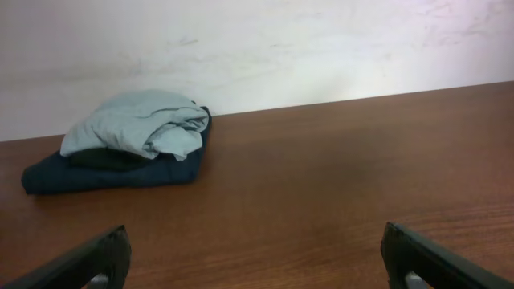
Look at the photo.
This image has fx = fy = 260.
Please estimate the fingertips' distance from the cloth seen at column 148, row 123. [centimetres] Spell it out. thirty-two centimetres
